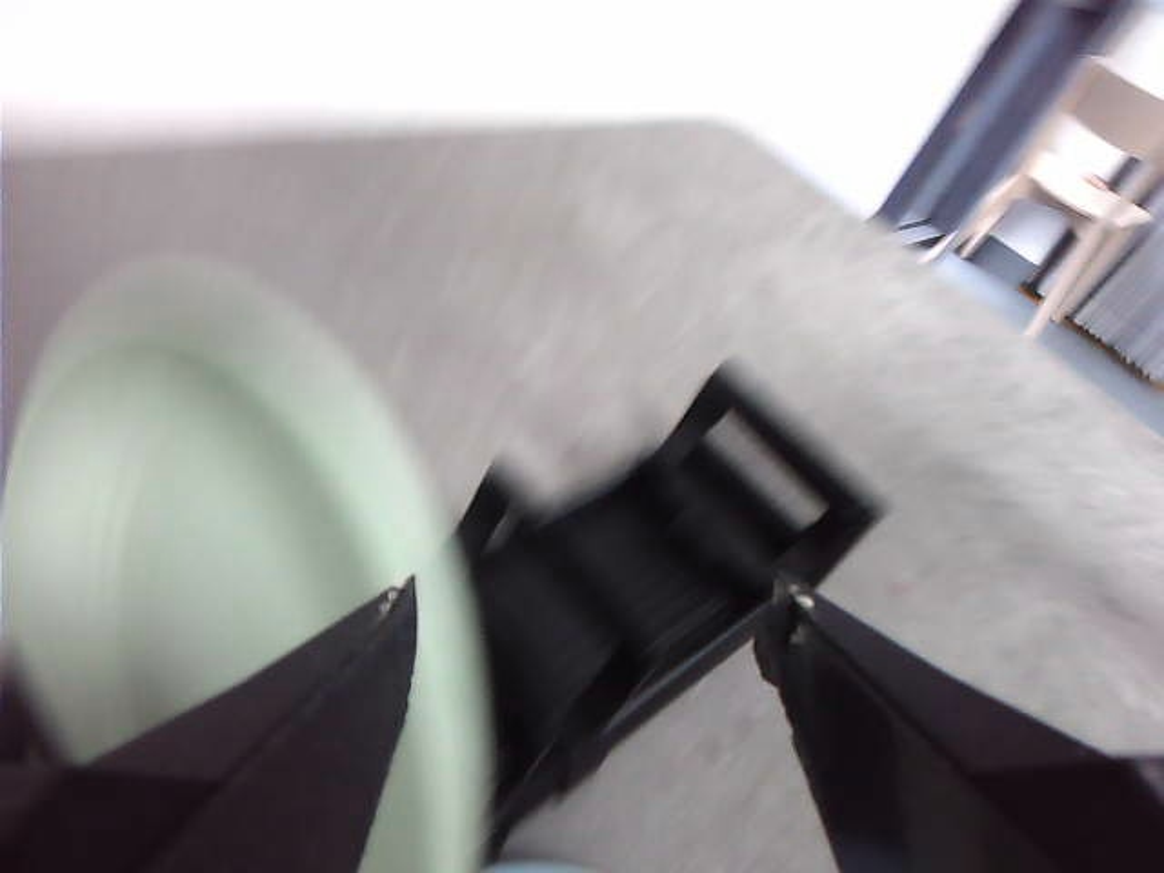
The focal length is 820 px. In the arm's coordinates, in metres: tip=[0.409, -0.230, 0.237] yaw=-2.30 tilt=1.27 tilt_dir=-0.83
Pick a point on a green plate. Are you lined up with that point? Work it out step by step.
Green plate: at (219, 530)
Where the gripper would land if lowered vertically: (475, 848)
Gap right in the picture ≈ -0.083 m
Gap up in the picture ≈ 0.084 m
Picture right, in the arm's axes = (cos(yaw), sin(yaw)) = (cos(-2.30), sin(-2.30)) = (-0.666, -0.746)
Picture up, in the arm's axes = (-sin(yaw), cos(yaw)) = (0.746, -0.666)
Move = gap right × picture right + gap up × picture up = -0.083 × (-0.666, -0.746) + 0.084 × (0.746, -0.666) = (0.118, 0.006) m
New position = tip + move = (0.409, -0.230) + (0.118, 0.006) = (0.527, -0.224) m
Distance to move = √(0.118² + 0.006²) = 0.118 m
Lined up (within 0.02 m)? 0.118 ≥ 0.02, so no
